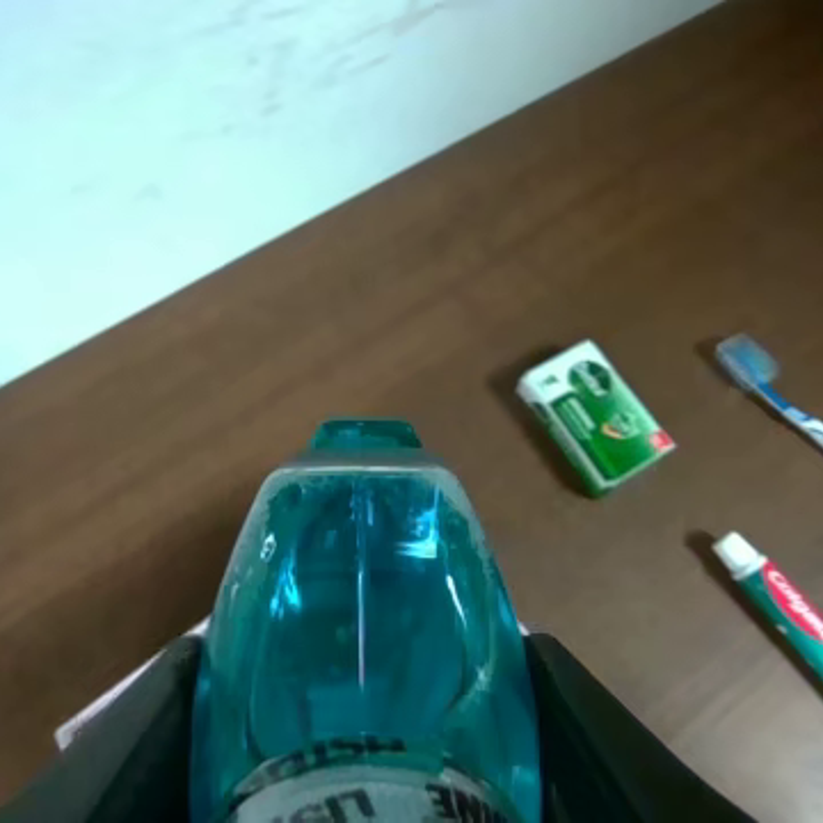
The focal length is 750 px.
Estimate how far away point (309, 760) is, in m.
0.068
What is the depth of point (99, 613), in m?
0.432
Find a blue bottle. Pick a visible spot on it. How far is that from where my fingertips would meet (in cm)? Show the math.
Where the fingertips would meet: pixel (364, 674), depth ≈ 9.5 cm
Blue bottle: pixel (362, 705), depth ≈ 7.1 cm
Ahead = object depth − fingertip depth = 7.1 − 9.5 = -2.4 cm
Right of the fingertips ≈ 0.0 cm
Down from the fingertips ≈ -0.6 cm
Straight-line distance = √(ahead² + right² + down²) = √((-2.4)² + 0.0² + (-0.6)²) = 2.5 cm
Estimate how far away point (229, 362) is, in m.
0.505
